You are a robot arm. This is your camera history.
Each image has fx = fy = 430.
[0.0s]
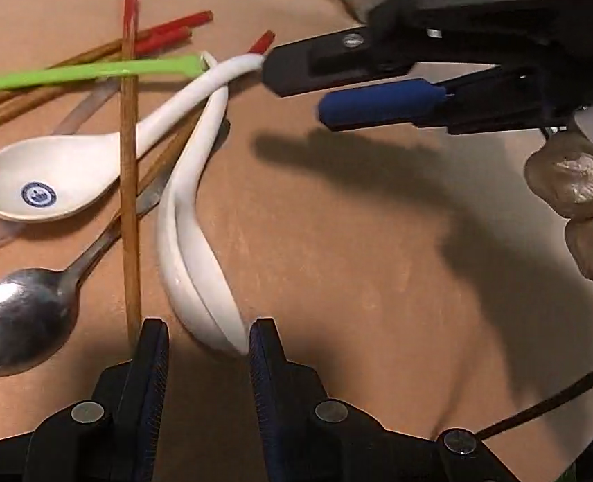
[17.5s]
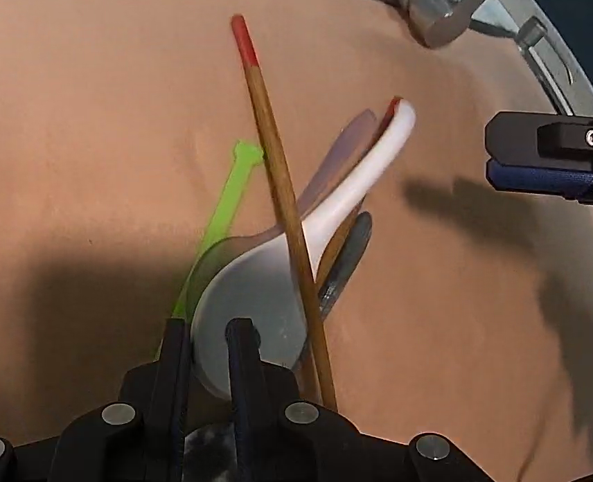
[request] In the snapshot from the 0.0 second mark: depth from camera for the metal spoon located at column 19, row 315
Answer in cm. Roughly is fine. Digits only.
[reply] 13
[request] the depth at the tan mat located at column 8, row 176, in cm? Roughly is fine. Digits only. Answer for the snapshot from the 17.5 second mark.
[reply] 14
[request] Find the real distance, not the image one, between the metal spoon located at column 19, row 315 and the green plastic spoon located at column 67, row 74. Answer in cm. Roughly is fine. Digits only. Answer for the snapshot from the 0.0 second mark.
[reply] 12
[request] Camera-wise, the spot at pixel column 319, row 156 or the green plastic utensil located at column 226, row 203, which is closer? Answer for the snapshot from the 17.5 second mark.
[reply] green plastic utensil located at column 226, row 203
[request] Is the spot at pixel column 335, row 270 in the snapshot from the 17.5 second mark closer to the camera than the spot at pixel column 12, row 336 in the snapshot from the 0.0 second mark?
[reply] no
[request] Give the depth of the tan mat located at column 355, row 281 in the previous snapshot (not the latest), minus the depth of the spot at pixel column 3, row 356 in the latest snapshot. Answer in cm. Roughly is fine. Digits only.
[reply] 8
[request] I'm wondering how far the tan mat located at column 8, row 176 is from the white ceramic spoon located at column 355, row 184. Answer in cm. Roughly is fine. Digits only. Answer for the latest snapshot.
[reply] 15
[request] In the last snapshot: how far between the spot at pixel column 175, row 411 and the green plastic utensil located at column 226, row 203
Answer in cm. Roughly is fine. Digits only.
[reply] 11
